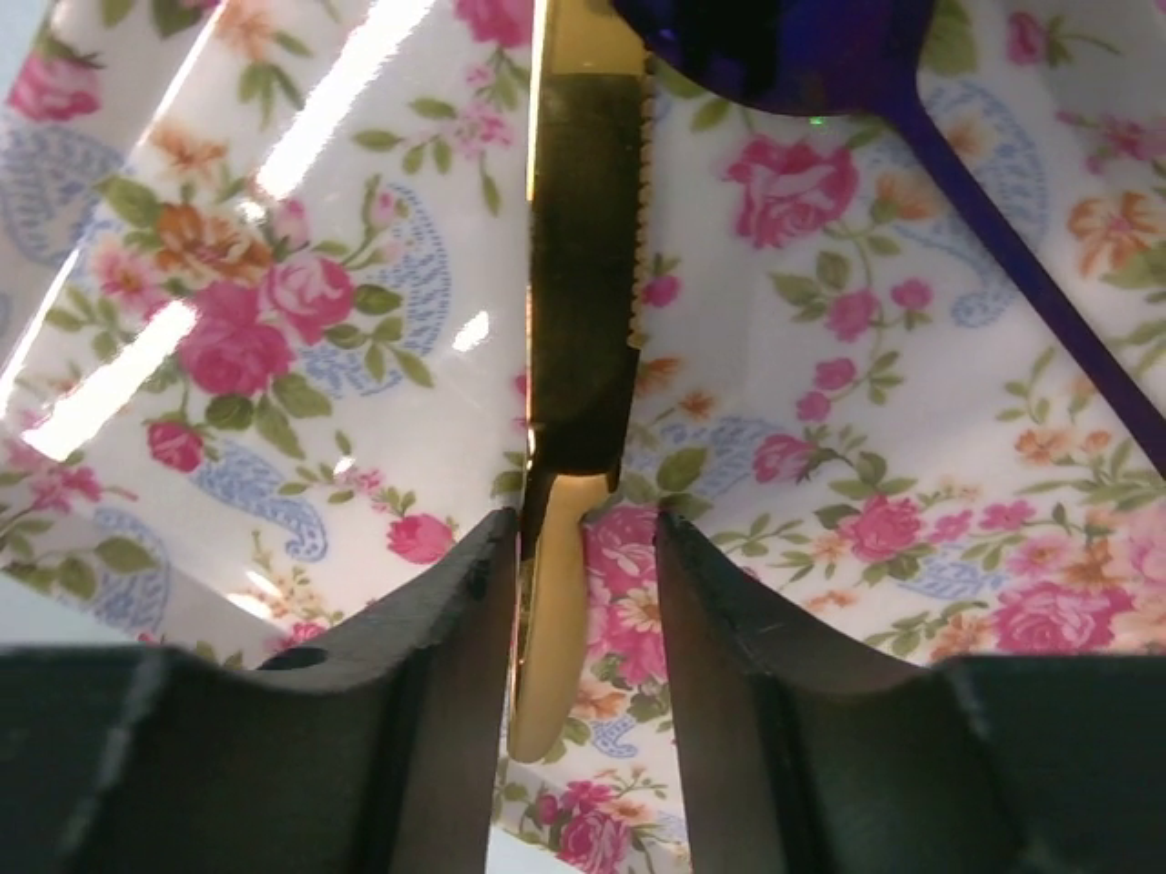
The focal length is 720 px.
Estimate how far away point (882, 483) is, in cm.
14.2
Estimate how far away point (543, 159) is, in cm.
10.6
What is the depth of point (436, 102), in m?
0.105
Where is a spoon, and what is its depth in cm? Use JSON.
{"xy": [811, 59], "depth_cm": 9.4}
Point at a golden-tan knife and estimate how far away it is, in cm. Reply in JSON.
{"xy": [589, 77], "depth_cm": 9.8}
